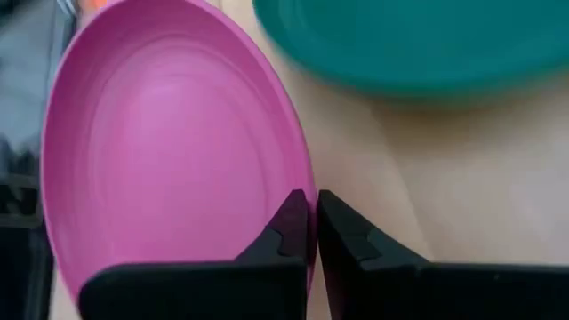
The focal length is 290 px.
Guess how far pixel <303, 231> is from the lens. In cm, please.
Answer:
7 cm.
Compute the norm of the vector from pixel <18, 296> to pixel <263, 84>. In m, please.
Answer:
Somewhere around 0.33 m.
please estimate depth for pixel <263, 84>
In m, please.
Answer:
Looks like 0.12 m.
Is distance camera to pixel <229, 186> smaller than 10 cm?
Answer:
no
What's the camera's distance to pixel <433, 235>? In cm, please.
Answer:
Depth: 16 cm.
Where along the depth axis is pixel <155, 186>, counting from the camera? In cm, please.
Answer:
I'd say 16 cm.
